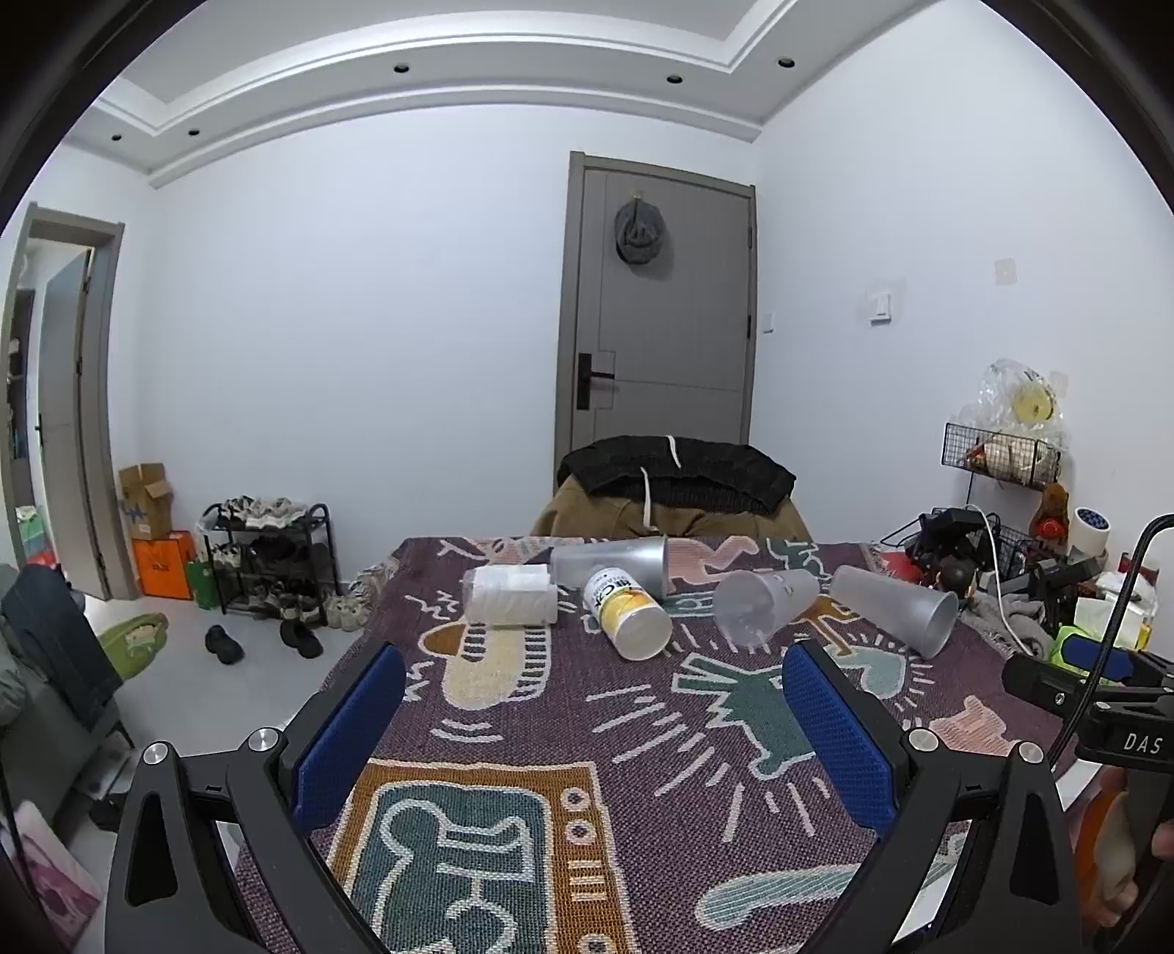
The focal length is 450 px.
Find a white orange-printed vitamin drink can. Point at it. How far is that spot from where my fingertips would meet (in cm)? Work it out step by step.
Where the fingertips would meet: at (589, 627), depth ≈ 13.1 cm
White orange-printed vitamin drink can: at (633, 621), depth ≈ 43.3 cm
Forward = object depth − fingertip depth = 43.3 − 13.1 = 30.2 cm
Right of the fingertips ≈ 4.2 cm
Down from the fingertips ≈ 7.4 cm
Total distance = √(forward² + right² + down²) = √(30.2² + 4.2² + 7.4²) = 31.4 cm
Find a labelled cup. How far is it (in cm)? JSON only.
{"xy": [752, 604], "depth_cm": 46.0}
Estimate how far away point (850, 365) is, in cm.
125.6
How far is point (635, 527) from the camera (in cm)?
91.3
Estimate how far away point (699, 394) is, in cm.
191.9
